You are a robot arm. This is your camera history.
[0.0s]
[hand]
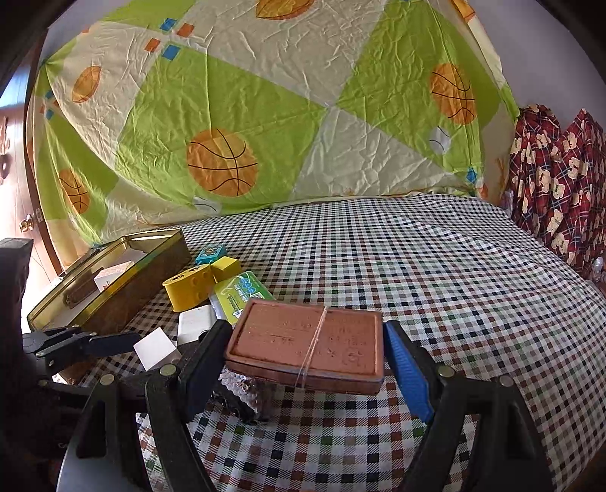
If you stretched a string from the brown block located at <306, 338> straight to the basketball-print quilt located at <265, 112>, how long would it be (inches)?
Just about 17.5 inches.
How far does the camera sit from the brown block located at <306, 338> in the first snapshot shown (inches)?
It's about 4.1 inches away.
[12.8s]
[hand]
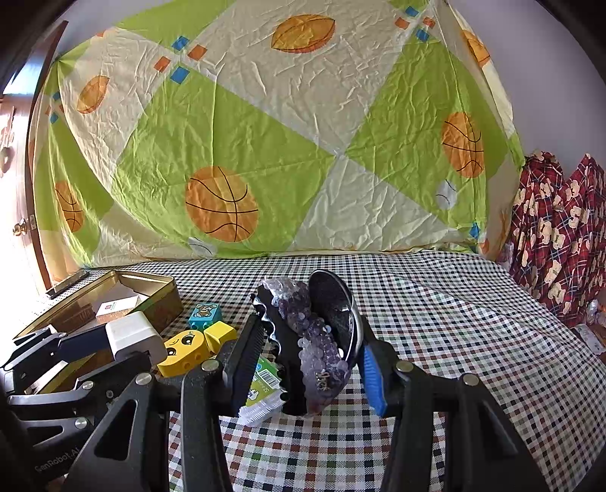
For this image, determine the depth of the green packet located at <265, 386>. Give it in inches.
About 6.5 inches.
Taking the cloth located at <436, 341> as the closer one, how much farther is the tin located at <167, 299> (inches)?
The tin located at <167, 299> sits 2.0 inches further back.
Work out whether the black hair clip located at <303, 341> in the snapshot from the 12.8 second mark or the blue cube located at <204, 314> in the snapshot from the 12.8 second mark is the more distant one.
the blue cube
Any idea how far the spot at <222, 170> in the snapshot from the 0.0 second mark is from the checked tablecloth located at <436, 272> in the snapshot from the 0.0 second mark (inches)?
Somewhere around 17.1 inches.
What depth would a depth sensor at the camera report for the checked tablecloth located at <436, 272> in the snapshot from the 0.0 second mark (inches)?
It's roughly 9.4 inches from the lens.
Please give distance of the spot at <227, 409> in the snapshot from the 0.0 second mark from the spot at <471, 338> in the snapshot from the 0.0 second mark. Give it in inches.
About 7.8 inches apart.
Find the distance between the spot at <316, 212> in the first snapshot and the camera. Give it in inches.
18.2 inches or so.
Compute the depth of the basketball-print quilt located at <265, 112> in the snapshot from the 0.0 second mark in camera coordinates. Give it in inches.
Its depth is about 15.4 inches.
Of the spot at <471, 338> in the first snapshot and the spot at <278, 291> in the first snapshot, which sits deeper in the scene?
The spot at <278, 291> in the first snapshot is further away.
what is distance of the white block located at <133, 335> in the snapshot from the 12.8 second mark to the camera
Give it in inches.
Depth: 4.5 inches.
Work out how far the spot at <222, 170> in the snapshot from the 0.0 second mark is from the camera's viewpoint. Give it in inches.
Around 17.4 inches.
